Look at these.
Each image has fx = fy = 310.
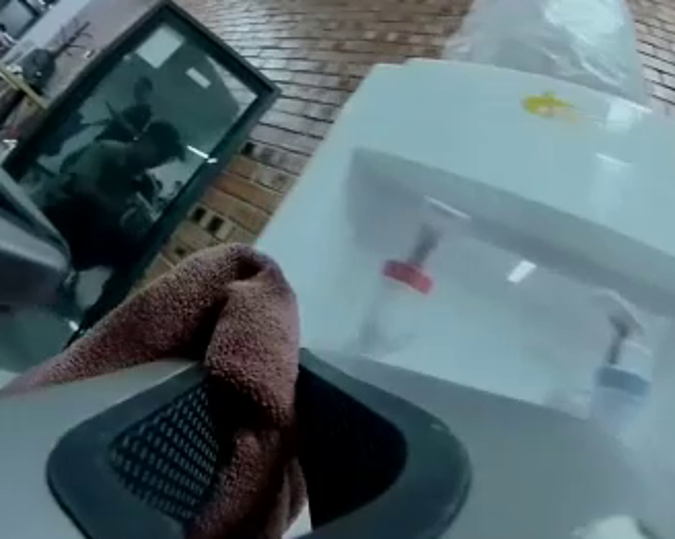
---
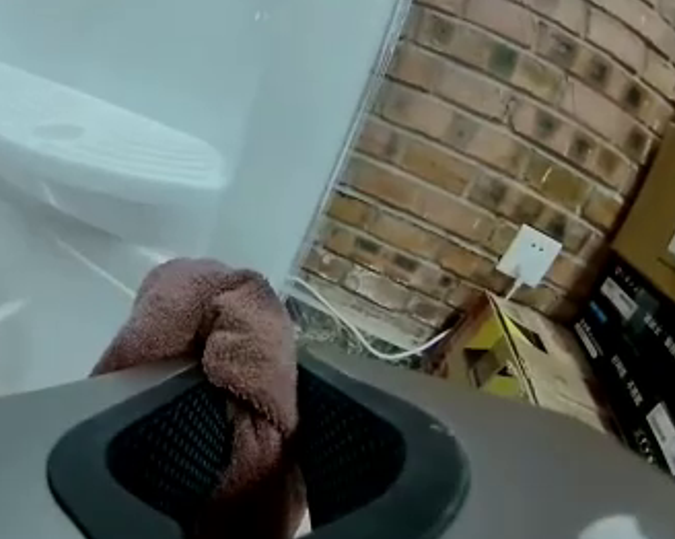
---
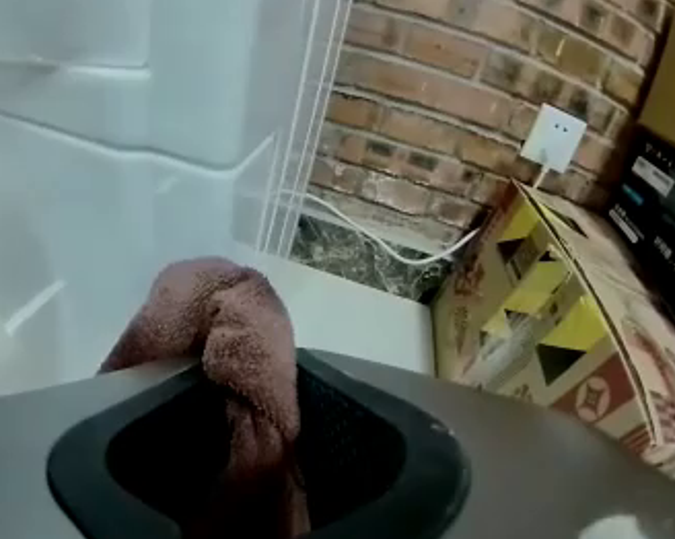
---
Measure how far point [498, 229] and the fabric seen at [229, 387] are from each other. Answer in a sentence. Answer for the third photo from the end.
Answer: That's roughly 17.5 cm.
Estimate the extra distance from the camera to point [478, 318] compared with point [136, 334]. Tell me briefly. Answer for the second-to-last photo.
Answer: About 42.1 cm.
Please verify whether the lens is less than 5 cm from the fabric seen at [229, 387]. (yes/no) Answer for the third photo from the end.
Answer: no
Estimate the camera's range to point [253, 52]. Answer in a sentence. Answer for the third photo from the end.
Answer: That's 99.5 cm.
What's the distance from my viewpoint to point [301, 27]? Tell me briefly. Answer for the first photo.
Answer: Looks like 97.4 cm.
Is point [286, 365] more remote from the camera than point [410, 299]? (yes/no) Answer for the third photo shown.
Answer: no
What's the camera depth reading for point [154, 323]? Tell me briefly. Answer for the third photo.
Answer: Roughly 9.5 cm from the viewpoint.
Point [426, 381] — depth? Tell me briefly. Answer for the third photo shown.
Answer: Roughly 9.1 cm from the viewpoint.
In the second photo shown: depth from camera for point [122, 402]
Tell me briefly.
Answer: Around 6.4 cm.
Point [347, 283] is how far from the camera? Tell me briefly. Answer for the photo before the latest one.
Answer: Roughly 60.0 cm.
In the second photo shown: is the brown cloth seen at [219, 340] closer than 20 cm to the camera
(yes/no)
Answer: yes
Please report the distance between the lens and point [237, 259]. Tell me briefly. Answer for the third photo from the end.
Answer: Around 10.0 cm.
